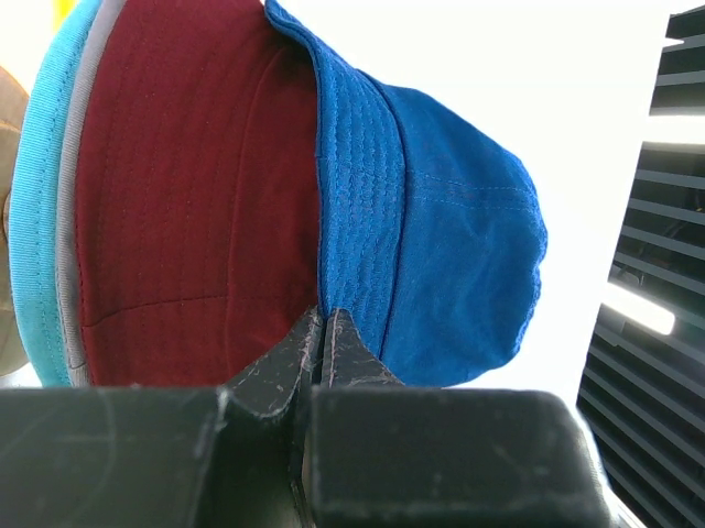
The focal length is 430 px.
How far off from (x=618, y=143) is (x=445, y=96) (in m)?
0.41

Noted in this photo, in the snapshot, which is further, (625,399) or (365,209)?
(625,399)

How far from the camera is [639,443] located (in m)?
2.32

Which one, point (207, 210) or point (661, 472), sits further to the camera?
point (661, 472)

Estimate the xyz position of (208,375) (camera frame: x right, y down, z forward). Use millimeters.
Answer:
(-47, 38, 151)

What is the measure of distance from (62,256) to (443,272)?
0.14 metres

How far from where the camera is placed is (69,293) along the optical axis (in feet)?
0.46

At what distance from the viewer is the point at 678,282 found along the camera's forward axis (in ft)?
7.10

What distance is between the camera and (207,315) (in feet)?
0.49

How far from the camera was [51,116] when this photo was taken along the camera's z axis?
136mm

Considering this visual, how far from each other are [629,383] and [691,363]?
41.6 centimetres

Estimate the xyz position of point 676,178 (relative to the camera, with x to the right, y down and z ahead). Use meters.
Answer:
(1.668, -0.448, 2.143)

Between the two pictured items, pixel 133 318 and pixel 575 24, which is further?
pixel 575 24

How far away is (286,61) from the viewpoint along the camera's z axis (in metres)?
0.16

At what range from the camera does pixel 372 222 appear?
0.16 metres

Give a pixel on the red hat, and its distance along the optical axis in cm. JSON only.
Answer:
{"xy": [187, 187], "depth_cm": 14.9}

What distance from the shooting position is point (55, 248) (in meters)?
0.14

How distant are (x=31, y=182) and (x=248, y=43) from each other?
0.09m

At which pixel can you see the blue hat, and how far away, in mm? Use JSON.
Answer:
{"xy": [441, 220], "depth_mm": 181}
